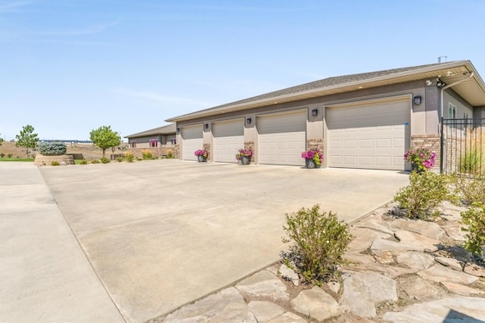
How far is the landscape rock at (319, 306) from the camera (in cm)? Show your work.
Edges: (301, 291), (329, 318)
Actual size: about 29.3 cm
Size in pixels = sqrt((329 - 301)^2 + (318 - 291)^2) = 39 px
Focal length: about 250 px
Distance from the camera = focal length * actual size / size in pixels = 250 * 29.3 / 39 = 187.8 cm
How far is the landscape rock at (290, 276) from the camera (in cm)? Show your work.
Edges: (278, 268), (299, 282)
Actual size: about 22.4 cm
Size in pixels = sqrt((299 - 278)^2 + (282 - 268)^2) = 25 px
Distance from the camera = focal length * actual size / size in pixels = 250 * 22.4 / 25 = 224.0 cm
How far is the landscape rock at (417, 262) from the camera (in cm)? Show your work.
Edges: (398, 254), (432, 265)
Actual size: about 35.3 cm
Size in pixels = sqrt((432 - 398)^2 + (265 - 254)^2) = 36 px
Distance from the camera = focal length * actual size / size in pixels = 250 * 35.3 / 36 = 245.1 cm
